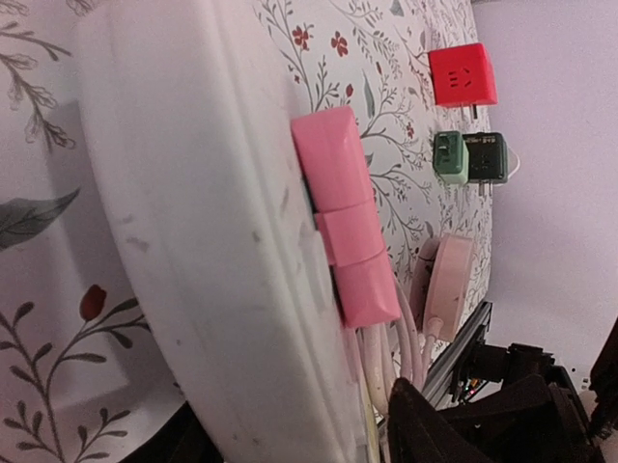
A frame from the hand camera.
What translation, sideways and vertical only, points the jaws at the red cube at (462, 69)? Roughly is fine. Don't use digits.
right fifteen centimetres, then up eleven centimetres
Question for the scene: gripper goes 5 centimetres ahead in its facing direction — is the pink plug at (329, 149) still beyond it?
no
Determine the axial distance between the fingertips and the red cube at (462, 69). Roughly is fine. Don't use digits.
twenty-five centimetres
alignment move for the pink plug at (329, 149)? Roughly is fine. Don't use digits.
right one centimetre, then up seven centimetres
